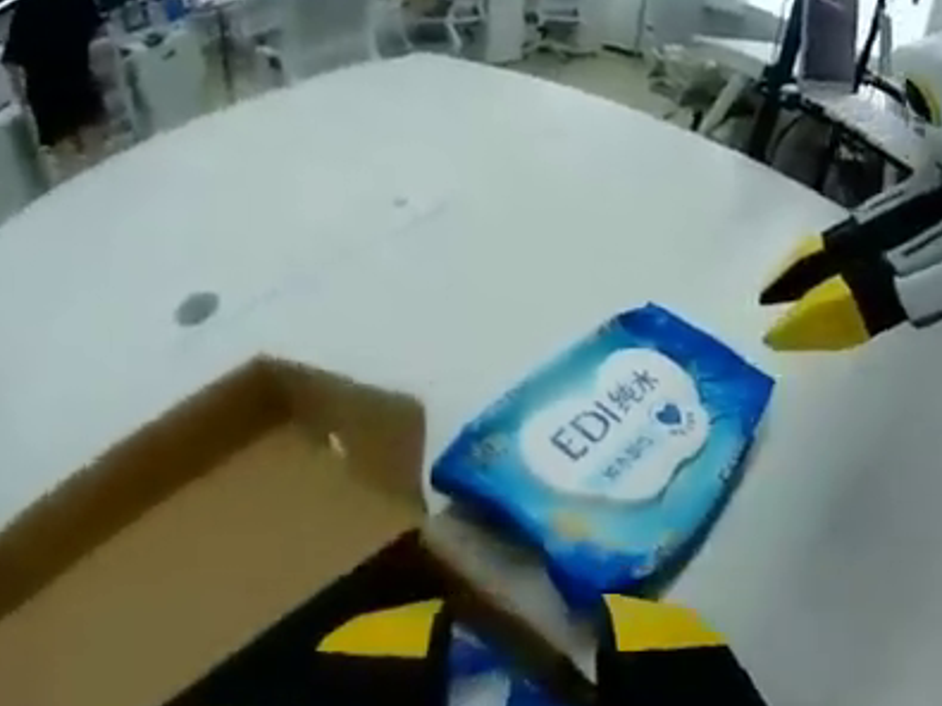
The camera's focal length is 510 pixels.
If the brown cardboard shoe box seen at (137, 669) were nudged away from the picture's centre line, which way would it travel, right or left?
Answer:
left
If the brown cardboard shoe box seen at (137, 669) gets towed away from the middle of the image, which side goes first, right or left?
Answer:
left
